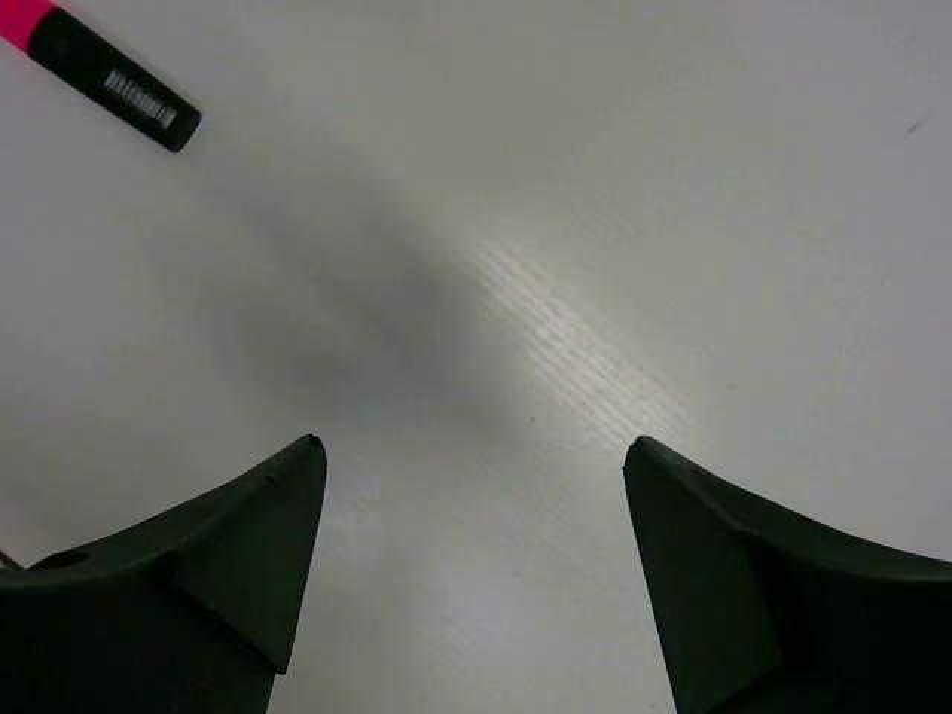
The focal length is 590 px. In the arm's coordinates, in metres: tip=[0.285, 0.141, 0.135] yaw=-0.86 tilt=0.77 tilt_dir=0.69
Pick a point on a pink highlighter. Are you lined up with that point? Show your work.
Pink highlighter: pixel (40, 29)
Where the gripper would land if lowered straight down: (472, 380)
Error right in the picture ≈ -0.192 m
Error up in the picture ≈ 0.161 m
Picture right, in the arm's axes = (cos(yaw), sin(yaw)) = (cos(-0.86), sin(-0.86)) = (0.652, -0.758)
Picture up, in the arm's axes = (-sin(yaw), cos(yaw)) = (0.758, 0.652)
Move = error right * picture right + error up * picture up = -0.192 * (0.652, -0.758) + 0.161 * (0.758, 0.652) = (-0.003, 0.251) m
Target = tip + move = (0.285, 0.141) + (-0.003, 0.251) = (0.282, 0.392) m
Distance to move = sqrt((-0.003)^2 + 0.251^2) = 0.251 m
Lined up (within 0.02 m)? 0.251 >= 0.02, so no
